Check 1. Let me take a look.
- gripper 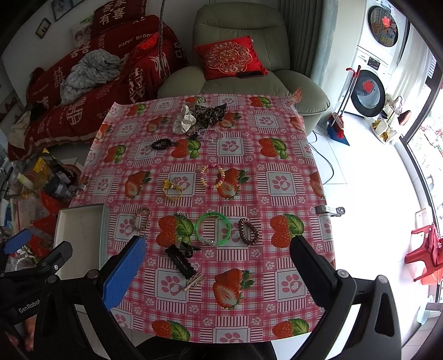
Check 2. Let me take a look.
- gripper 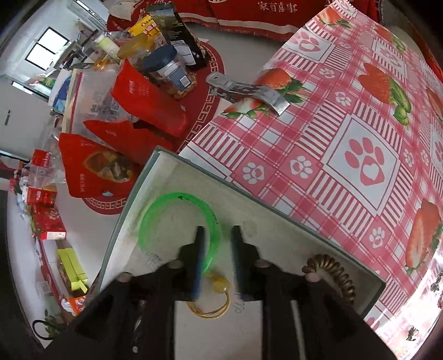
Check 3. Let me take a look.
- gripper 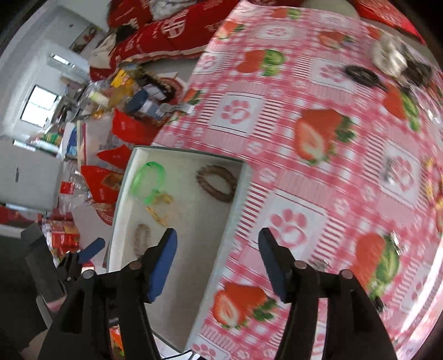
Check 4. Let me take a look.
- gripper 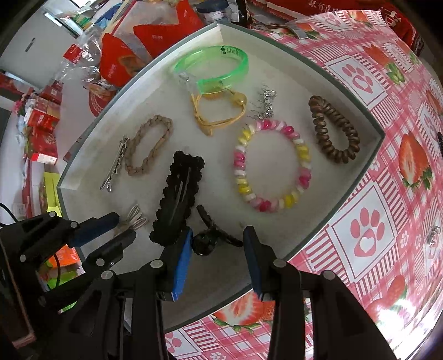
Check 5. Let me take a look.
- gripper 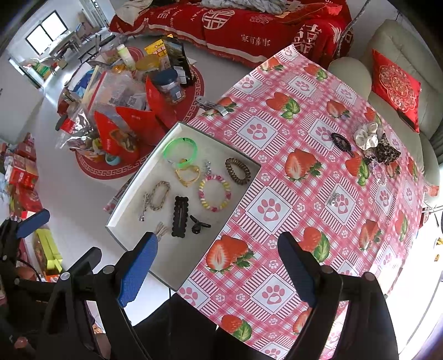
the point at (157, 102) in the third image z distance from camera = 54.8 centimeters
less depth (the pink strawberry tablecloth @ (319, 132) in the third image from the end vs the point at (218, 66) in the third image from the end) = the pink strawberry tablecloth @ (319, 132) in the third image from the end
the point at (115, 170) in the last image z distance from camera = 61.5 centimeters
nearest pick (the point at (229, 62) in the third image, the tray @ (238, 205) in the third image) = the tray @ (238, 205) in the third image
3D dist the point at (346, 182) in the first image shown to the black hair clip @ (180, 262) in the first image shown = 131.7 centimeters
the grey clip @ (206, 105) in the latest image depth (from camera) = 41.5 centimeters
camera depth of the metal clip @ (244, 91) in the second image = 15.6 centimeters
